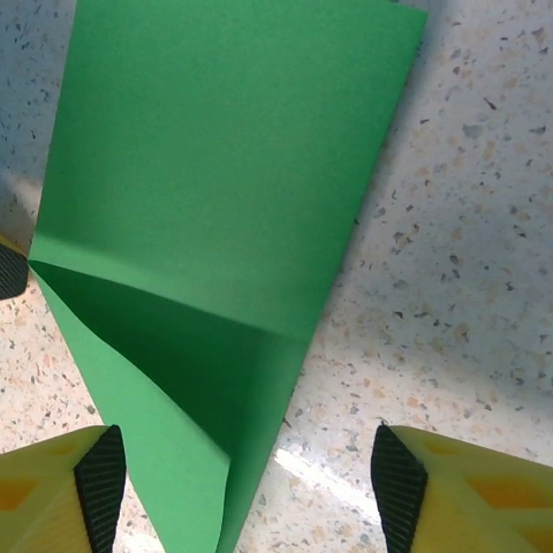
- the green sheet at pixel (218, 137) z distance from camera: 0.136 meters
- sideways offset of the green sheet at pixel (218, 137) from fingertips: left: 0.009 meters
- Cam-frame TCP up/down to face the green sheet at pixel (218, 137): up
